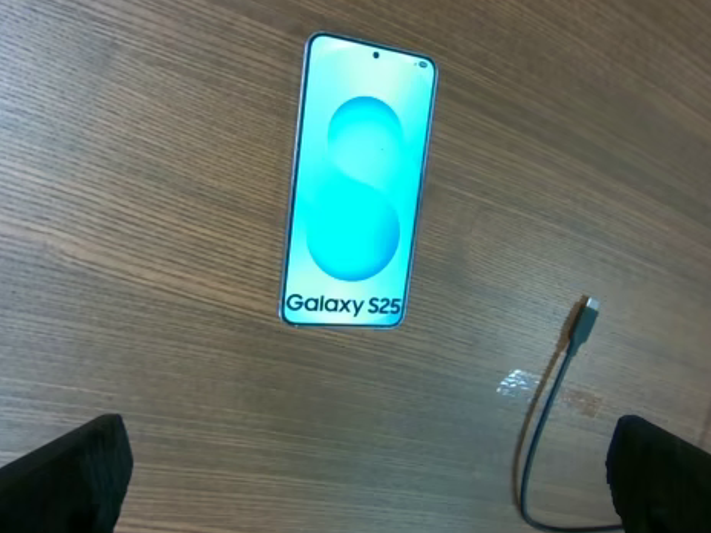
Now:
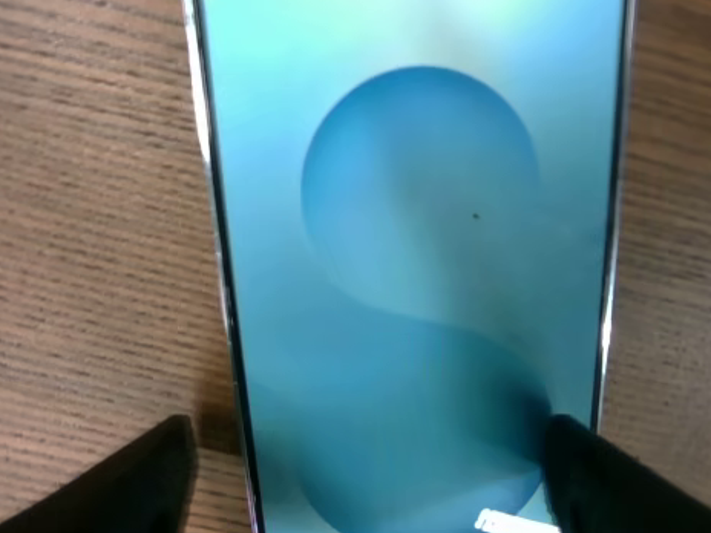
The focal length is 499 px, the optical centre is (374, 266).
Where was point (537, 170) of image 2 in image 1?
[405, 135]
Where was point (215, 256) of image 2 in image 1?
[291, 158]
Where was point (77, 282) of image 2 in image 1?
[237, 163]
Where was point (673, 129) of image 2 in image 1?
[449, 128]
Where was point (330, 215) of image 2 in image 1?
[340, 143]
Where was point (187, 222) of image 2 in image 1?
[282, 144]
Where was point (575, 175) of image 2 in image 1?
[417, 137]
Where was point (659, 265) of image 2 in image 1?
[445, 177]
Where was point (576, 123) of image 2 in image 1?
[417, 121]
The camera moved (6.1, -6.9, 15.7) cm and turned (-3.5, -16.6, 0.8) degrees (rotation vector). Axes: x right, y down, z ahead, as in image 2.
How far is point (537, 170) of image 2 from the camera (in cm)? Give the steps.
Same point in image 1: (405, 135)
Lens distortion: small
Corrected for the turn = (405, 135) rotated by (3.5, 16.6, -0.8) degrees = (557, 91)
Parallax in y = 91 − 170 = -79 px
Pixels from centre = 91 − 266 = -175 px
Depth = (focal length × move down − pixels from centre × move ahead) ÷ parallax = (499 × (-6.9) − (-175) × 15.7) ÷ (-79) = (-3443.1 − (-2747.5)) ÷ (-79) = -695.6 ÷ (-79) = 8.8 cm
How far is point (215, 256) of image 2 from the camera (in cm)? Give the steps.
Same point in image 1: (291, 158)
Lens distortion: small
Corrected for the turn = (291, 158) rotated by (3.5, 16.6, -0.8) degrees = (435, 126)
Parallax in x = 435 − 215 = 220 px
Pixels from centre = 435 − 374 = 61 px
Depth = (focal length × move right − pixels from centre × move ahead) ÷ parallax = (499 × 6.1 − 61 × 15.7) ÷ 220 = (3043.9 − 957.7) ÷ 220 = 2086.2 ÷ 220 = 9.5 cm
